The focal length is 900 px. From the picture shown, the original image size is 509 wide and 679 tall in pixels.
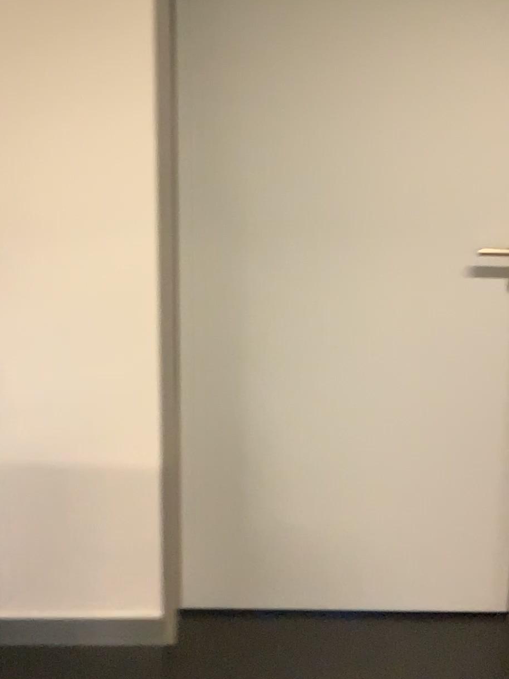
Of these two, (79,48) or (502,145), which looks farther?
(502,145)

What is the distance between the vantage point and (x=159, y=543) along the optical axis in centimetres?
231

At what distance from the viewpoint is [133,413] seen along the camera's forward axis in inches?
86.6

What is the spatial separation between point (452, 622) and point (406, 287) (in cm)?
93

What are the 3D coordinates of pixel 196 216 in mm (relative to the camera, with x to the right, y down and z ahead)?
(-143, -304, 2203)

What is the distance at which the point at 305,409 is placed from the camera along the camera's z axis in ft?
7.74

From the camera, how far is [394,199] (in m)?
2.21

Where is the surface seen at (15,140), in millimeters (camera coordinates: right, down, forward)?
(-541, -451, 1994)

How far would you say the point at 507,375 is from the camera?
2361 mm

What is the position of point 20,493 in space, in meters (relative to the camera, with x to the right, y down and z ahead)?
(-0.59, 0.38, 2.25)

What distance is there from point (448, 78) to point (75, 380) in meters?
1.15

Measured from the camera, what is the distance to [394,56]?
6.91 feet

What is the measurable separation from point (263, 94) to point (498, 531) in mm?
1311

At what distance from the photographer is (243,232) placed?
2.22 meters

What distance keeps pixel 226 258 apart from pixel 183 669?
102 centimetres

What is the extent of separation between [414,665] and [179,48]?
5.32 ft

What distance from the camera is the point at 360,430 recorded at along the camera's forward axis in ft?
7.81

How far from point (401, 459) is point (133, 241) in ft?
3.02

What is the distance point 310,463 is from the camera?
2.40 metres
